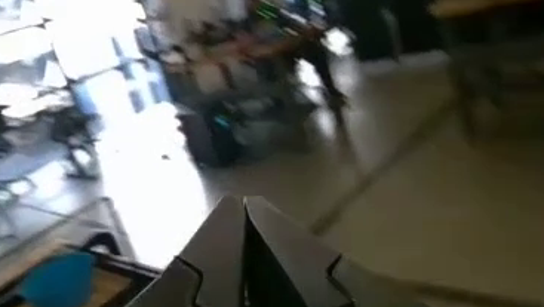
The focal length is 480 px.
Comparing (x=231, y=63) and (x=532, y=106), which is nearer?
(x=532, y=106)

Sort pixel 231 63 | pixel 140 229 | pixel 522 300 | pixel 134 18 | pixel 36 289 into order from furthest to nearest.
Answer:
pixel 134 18, pixel 231 63, pixel 140 229, pixel 522 300, pixel 36 289

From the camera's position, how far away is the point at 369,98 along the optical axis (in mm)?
4551

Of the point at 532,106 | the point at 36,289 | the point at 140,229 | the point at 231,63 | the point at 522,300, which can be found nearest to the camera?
the point at 36,289

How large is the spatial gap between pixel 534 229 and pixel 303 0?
3280 millimetres

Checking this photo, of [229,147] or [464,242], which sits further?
[229,147]

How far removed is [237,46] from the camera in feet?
11.625

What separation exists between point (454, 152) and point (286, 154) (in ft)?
3.923

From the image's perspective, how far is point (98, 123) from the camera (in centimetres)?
460.2

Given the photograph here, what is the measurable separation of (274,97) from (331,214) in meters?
1.257

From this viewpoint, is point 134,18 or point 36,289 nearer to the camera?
point 36,289

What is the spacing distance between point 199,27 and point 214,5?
1.195 m

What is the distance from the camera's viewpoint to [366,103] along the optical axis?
440.5 centimetres

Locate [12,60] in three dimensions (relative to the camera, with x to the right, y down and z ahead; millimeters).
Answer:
(-2351, -849, 4089)

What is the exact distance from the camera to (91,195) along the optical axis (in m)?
3.840

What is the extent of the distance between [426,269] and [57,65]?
147.54 inches

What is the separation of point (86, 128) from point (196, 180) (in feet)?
5.149

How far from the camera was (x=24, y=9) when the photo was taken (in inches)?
163.12

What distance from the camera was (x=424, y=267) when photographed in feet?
6.594

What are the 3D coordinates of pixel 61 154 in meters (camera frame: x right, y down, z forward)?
(-2.010, 0.015, 4.399)

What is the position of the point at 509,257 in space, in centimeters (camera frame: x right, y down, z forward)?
(88.0, 38.8, 194.9)

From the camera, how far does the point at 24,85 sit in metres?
4.165

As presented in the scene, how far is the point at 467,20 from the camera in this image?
2.922 m
